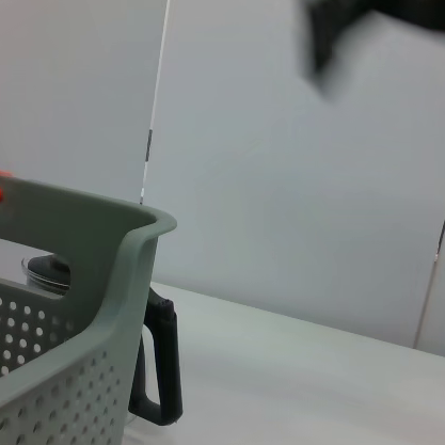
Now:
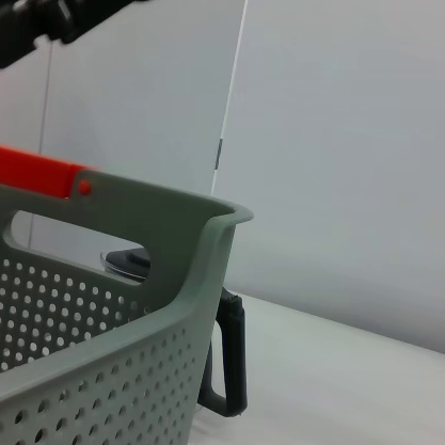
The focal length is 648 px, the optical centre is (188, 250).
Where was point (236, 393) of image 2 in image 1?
[170, 402]
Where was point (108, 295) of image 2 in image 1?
[27, 310]
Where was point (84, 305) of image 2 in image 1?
[2, 322]
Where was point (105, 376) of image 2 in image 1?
[10, 421]
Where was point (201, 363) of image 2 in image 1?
[127, 382]
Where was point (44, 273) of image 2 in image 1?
out of view
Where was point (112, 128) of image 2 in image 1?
[32, 123]
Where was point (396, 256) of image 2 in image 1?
[328, 244]
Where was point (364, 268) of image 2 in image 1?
[298, 257]
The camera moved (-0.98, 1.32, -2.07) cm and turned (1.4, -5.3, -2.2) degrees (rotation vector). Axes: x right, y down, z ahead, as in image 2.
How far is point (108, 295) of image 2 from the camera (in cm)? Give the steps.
Same point in image 1: (27, 310)
Lens distortion: small
Without the rotation = (27, 310) rotated by (-1.4, 5.3, 2.2) degrees = (87, 320)
Parallax in y = 320 - 295 = 25 px
Pixels from centre = 320 - 250 = 70 px
Depth = (focal length × move down - pixels from centre × move ahead) / parallax = (648 × 1.32 - 70 × (-2.07)) / 25 = (855.36 - (-144.9)) / 25 = 1000.26 / 25 = 40.0 cm
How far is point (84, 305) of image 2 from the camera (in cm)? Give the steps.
Same point in image 1: (2, 322)
Lens distortion: small
Without the rotation = (2, 322) rotated by (-1.4, 5.3, 2.2) degrees = (62, 330)
Parallax in y = 330 - 305 = 25 px
Pixels from centre = 330 - 250 = 80 px
Depth = (focal length × move down - pixels from centre × move ahead) / parallax = (648 × 1.32 - 80 × (-2.07)) / 25 = (855.36 - (-165.6)) / 25 = 1020.96 / 25 = 40.8 cm
